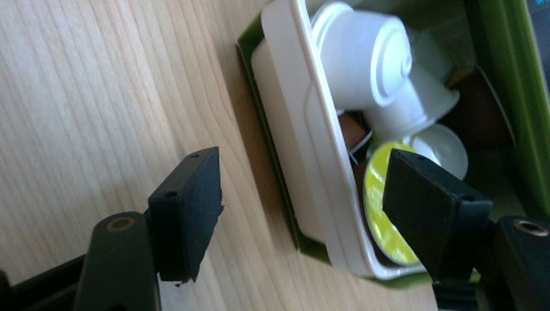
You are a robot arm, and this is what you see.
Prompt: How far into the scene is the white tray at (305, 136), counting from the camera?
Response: About 4.7 inches.

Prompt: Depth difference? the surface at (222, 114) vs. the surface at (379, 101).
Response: About 1.1 inches.

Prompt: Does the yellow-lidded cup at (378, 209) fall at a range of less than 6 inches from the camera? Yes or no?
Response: Yes.

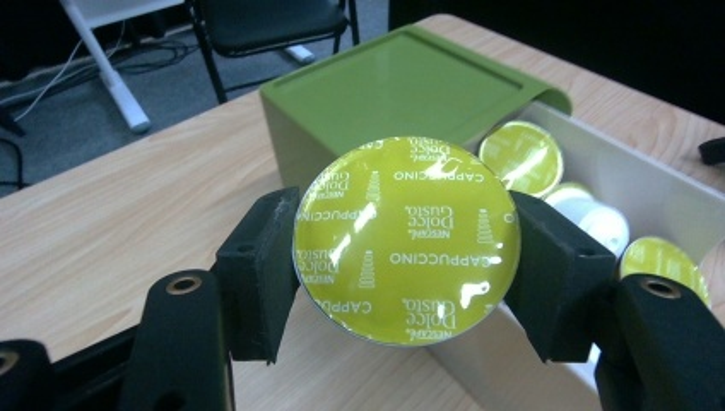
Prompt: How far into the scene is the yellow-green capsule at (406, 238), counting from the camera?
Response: About 3.0 inches.

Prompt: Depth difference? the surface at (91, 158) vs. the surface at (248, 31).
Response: About 13.3 inches.

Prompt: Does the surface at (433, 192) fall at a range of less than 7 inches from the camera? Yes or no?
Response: Yes.

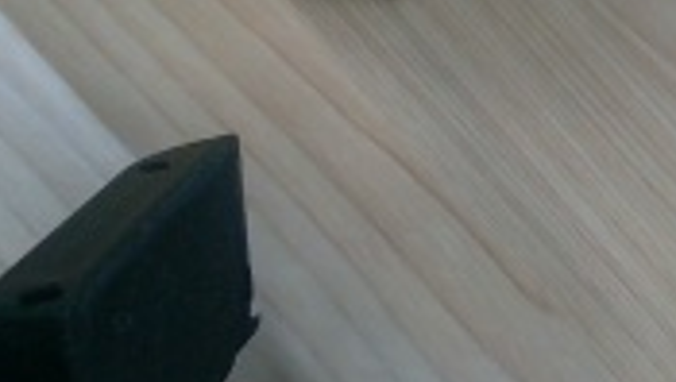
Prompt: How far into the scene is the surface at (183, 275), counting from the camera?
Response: About 3.3 inches.

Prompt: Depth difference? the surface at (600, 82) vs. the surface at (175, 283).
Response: About 4.2 inches.

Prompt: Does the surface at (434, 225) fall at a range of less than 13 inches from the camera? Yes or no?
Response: Yes.

